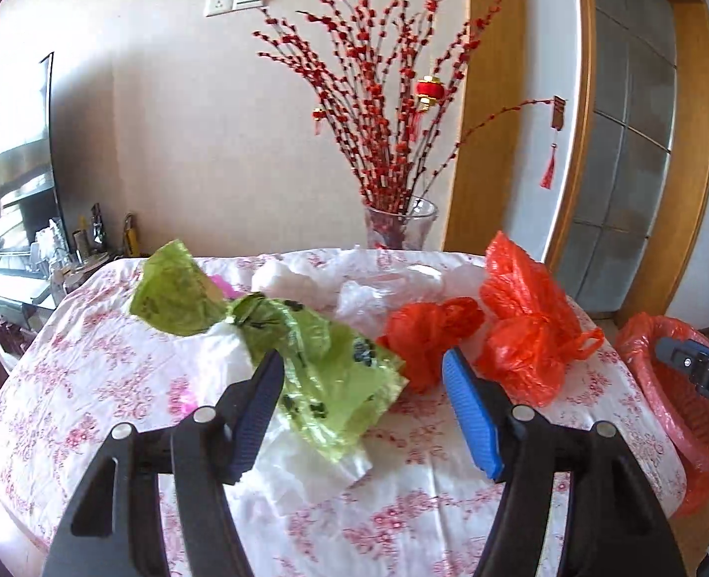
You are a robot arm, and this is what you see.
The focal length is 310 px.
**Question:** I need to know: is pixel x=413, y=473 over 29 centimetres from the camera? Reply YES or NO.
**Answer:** NO

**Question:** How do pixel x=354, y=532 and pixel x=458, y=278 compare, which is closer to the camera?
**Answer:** Pixel x=354, y=532

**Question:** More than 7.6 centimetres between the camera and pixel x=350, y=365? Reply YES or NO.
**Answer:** YES

